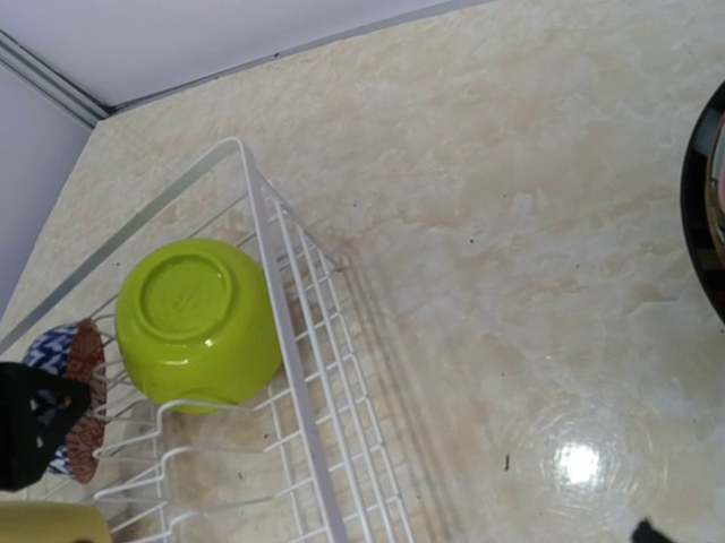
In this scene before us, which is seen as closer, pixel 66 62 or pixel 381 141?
pixel 381 141

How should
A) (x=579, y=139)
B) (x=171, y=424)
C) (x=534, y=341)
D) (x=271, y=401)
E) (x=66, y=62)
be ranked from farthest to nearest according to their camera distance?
(x=66, y=62)
(x=171, y=424)
(x=271, y=401)
(x=579, y=139)
(x=534, y=341)

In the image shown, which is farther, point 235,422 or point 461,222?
point 235,422

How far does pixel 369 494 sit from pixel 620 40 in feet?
1.089

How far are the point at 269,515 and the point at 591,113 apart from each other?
1.061 feet

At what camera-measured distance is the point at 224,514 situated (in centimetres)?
36.2

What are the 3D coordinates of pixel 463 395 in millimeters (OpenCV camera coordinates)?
(58, 67, 309)

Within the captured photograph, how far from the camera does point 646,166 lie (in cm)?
30.5

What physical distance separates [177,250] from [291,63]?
31.2 cm

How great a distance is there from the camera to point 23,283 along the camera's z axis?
73.5cm

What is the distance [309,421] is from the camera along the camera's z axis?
0.217 meters

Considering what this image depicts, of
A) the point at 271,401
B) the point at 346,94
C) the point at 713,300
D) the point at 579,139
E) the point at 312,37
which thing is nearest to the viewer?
the point at 713,300

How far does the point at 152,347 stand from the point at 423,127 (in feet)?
0.812

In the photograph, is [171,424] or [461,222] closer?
[461,222]

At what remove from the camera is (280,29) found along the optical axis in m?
0.606

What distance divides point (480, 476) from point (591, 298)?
11.0 cm

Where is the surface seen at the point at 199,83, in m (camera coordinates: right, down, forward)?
(-0.201, -0.242, 0.706)

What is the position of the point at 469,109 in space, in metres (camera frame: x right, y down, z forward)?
(0.081, -0.117, 0.403)

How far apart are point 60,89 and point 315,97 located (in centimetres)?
52.7

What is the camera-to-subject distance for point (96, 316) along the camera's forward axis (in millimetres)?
570

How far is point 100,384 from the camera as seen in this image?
1.171ft

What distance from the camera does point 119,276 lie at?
57.7 cm

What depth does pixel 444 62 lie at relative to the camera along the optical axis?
442mm
